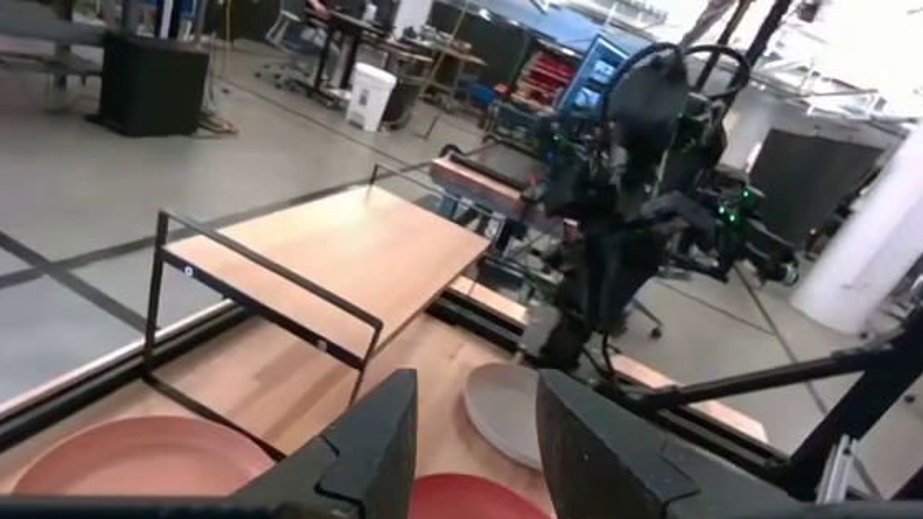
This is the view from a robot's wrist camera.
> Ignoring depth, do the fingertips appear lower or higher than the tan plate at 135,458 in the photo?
higher
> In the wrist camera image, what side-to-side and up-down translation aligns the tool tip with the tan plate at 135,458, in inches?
left by 9.9, down by 8.2
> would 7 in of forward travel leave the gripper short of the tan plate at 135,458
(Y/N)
Y
